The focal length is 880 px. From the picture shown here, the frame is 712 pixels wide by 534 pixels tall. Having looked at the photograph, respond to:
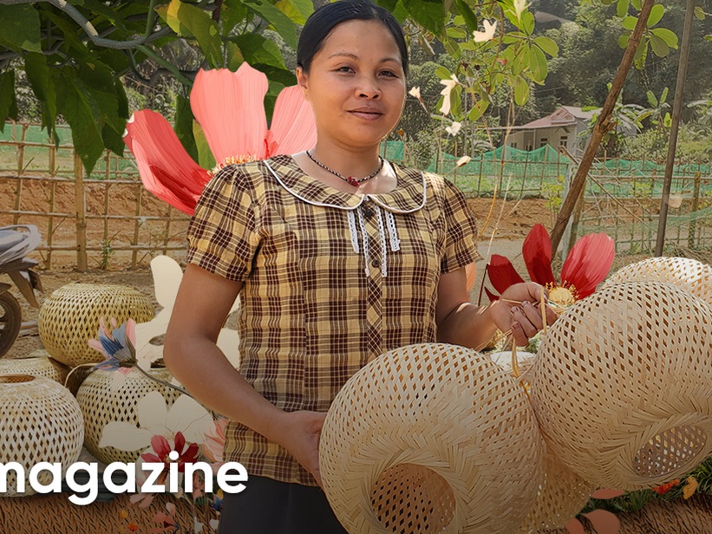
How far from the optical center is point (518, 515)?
664 millimetres

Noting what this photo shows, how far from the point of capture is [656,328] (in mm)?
645

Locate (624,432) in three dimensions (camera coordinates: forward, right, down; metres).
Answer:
(0.65, 0.20, 0.12)

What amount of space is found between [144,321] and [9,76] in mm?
862

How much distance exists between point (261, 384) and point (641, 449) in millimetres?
383

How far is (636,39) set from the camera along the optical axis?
5.47 ft

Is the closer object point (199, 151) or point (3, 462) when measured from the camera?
point (199, 151)

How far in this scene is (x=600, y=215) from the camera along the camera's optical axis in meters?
11.4

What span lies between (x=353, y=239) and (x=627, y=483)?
0.35 m

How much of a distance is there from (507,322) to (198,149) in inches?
20.3

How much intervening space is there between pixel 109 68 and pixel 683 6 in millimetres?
22136

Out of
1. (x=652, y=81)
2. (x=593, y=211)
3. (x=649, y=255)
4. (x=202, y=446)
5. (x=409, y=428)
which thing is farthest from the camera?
(x=652, y=81)

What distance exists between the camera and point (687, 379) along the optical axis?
638 mm

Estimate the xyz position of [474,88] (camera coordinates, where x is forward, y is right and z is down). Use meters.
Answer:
(2.17, 0.30, -0.44)

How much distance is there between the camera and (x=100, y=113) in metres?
1.28

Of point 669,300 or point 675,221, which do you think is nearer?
point 669,300

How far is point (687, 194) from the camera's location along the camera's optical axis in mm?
14419

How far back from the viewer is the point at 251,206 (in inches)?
34.4

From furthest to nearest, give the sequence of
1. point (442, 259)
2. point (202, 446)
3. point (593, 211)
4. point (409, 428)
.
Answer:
1. point (593, 211)
2. point (202, 446)
3. point (442, 259)
4. point (409, 428)

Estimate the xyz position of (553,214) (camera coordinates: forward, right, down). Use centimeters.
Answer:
(1296, 295, -78)

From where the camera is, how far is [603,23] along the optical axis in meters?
22.0

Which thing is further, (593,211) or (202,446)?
(593,211)

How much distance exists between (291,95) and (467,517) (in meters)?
0.61
